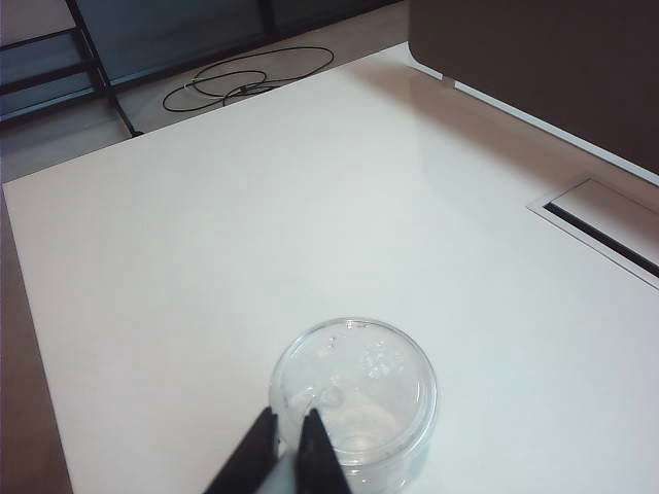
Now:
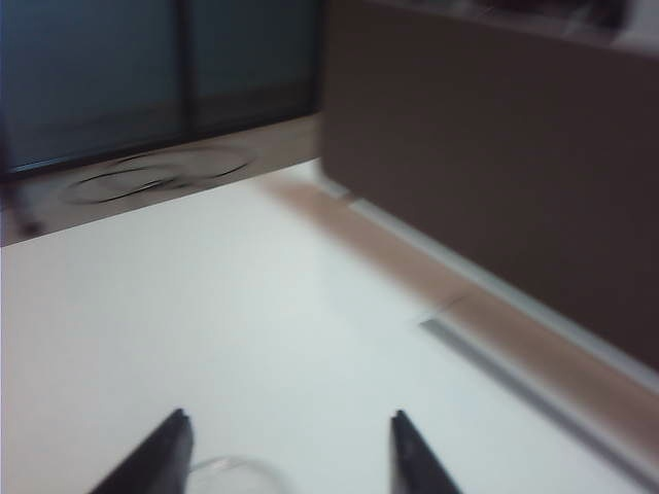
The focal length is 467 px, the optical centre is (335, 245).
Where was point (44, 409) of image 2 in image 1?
[172, 287]
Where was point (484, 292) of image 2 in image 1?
[613, 174]
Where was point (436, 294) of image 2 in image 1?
[555, 177]
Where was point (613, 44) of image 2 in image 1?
out of view
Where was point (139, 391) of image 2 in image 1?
[254, 272]
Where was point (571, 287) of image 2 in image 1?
out of view
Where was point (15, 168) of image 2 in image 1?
[113, 81]
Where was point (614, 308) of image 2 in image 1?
out of view
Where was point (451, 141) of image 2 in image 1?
out of view
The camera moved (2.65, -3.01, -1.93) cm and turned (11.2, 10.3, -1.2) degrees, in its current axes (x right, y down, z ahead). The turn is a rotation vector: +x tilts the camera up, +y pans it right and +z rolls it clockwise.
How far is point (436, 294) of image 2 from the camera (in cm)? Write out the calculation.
In image 1: (555, 177)
Lens distortion: small
Without the rotation = (555, 177) rotated by (-11.2, -10.3, 1.2) degrees = (458, 274)
Disparity in x = 458 − 436 = 22 px
Pixels from centre = 458 − 335 = 123 px
Depth = (focal length × move right − pixels from centre × move ahead) / disparity = (467 × 2.65 − 123 × (-1.93)) / 22 = (1237.55 − (-237.39)) / 22 = 1474.94 / 22 = 67.0 cm
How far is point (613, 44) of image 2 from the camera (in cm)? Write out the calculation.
In image 1: out of view, so can't triangulate
Depth ≈ 47.3 cm
